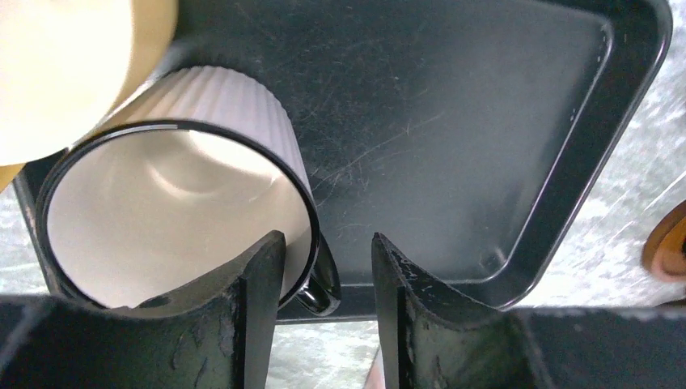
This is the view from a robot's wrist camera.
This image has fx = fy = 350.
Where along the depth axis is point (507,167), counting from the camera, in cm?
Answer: Maybe 24.9 cm.
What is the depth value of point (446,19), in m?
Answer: That's 0.191 m.
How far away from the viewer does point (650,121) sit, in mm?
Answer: 256 mm from the camera.
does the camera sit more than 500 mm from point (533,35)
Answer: Nope
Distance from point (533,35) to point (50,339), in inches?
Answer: About 9.7 in apart.
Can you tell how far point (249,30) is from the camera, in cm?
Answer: Approximately 17.4 cm.
